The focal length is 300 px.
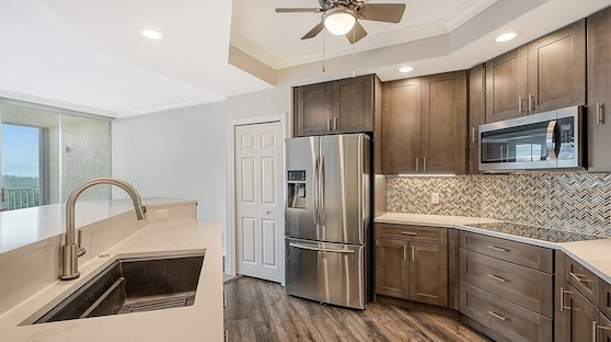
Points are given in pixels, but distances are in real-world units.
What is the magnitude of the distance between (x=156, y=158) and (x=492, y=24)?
5.08 metres

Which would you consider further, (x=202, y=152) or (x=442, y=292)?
(x=202, y=152)

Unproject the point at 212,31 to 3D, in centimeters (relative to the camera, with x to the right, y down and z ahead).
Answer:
(-69, -105, 228)

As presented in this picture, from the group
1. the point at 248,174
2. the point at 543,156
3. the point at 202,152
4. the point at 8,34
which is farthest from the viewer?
the point at 202,152

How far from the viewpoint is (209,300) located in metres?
0.97

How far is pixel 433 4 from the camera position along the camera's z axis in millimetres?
2383

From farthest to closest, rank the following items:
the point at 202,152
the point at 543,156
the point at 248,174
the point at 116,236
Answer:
the point at 202,152 > the point at 248,174 > the point at 543,156 > the point at 116,236

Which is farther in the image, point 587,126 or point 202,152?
point 202,152

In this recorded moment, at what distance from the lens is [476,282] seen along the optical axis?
8.08 ft

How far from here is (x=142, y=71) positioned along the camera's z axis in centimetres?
369

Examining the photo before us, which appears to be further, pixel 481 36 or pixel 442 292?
pixel 442 292

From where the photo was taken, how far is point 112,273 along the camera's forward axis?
55.9 inches

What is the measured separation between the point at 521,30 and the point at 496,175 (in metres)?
1.35

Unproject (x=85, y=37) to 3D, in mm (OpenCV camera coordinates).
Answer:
(-1690, -1021, 2349)

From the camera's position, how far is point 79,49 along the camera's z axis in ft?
9.99

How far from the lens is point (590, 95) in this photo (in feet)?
6.36

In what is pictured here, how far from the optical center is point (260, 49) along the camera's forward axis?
10.6ft

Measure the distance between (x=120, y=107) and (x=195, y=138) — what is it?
178 cm

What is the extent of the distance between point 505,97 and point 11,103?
6.32 metres

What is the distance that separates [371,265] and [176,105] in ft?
13.2

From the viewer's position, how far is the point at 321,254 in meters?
3.03

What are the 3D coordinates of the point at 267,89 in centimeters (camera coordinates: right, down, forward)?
(-47, -101, 373)

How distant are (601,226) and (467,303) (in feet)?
3.74
